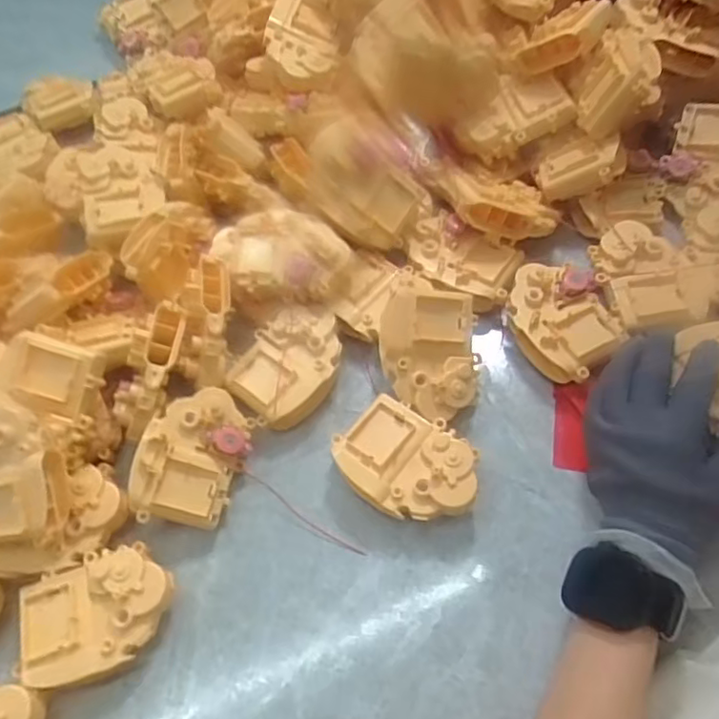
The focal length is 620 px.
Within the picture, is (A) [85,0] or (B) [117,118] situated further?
(A) [85,0]

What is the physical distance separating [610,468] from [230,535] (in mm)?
263

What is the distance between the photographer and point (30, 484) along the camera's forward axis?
395mm

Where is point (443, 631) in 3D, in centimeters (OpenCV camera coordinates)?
(5.5, 17.6, 39.9)

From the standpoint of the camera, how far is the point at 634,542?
0.365m

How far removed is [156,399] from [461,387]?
0.220 metres

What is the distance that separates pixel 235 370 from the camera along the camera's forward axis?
1.578 feet

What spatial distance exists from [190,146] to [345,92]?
14.9 centimetres

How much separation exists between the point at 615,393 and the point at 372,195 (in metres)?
0.239

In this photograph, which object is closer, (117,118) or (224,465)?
(224,465)

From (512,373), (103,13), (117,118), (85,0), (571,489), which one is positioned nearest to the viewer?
(571,489)

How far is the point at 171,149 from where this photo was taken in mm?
568

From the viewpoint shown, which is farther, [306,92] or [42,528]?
[306,92]

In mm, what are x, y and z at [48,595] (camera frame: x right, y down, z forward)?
(-203, 154, 402)

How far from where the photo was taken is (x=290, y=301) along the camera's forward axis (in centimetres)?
49.6

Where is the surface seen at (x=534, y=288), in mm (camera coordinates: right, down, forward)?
(137, -56, 485)

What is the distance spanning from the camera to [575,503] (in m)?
0.433

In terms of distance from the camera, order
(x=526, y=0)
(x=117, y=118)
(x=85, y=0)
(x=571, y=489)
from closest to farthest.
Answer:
(x=571, y=489) < (x=526, y=0) < (x=117, y=118) < (x=85, y=0)

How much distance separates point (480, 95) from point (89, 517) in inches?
17.80

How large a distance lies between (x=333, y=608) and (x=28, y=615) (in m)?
0.197

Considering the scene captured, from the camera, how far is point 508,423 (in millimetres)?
469

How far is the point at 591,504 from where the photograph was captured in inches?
17.03

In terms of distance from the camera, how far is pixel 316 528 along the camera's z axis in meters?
0.440
